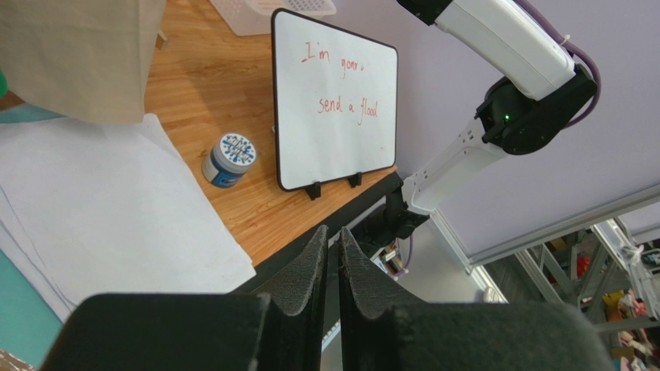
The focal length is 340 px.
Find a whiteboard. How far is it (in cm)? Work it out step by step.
Position in the image: (335, 66)
Edges: (334, 26), (339, 178)
Size in pixels = √((339 - 334)² + (178 - 26)²) = 152 px
Physical size ≈ 29.3 cm
Depth = focal length · physical size / size in pixels = 340 · 29.3 / 152 = 65.5 cm
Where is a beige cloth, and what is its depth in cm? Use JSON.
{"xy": [76, 43], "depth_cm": 33.7}
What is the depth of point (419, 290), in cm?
74.1
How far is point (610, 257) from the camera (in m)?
2.58
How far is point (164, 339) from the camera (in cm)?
3.1
